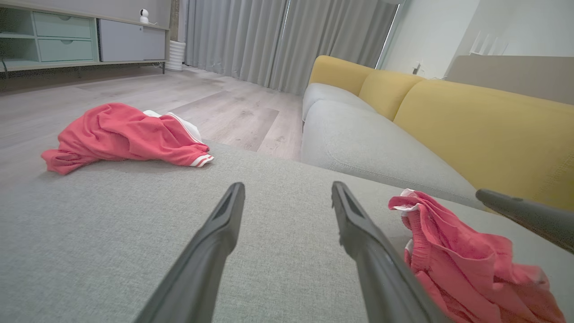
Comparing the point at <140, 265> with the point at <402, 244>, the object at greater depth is the point at <402, 244>.
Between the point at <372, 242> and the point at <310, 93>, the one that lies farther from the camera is the point at <310, 93>.
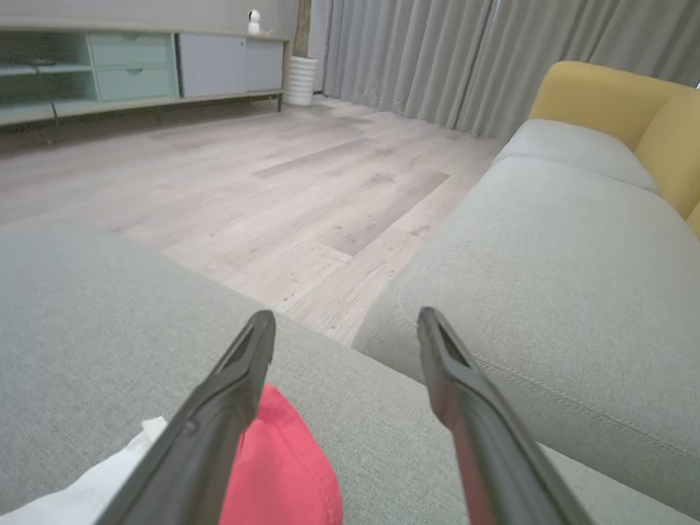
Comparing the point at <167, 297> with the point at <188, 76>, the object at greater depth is the point at <188, 76>.
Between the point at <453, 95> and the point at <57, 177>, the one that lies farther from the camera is the point at <453, 95>.
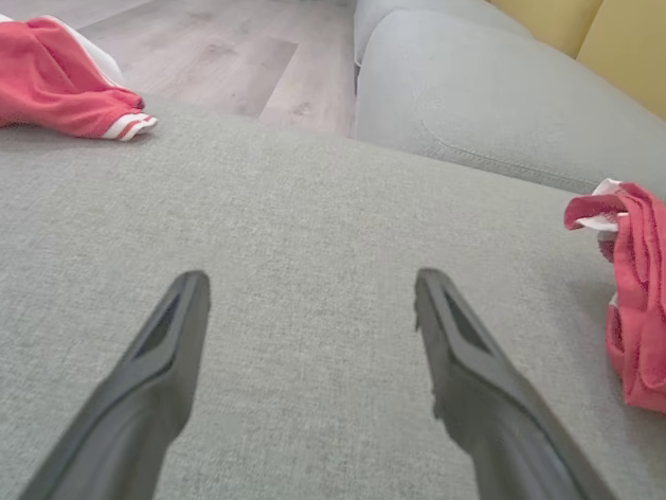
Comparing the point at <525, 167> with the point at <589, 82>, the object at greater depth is the point at <589, 82>.
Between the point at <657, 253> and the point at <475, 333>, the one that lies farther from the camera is the point at <657, 253>.
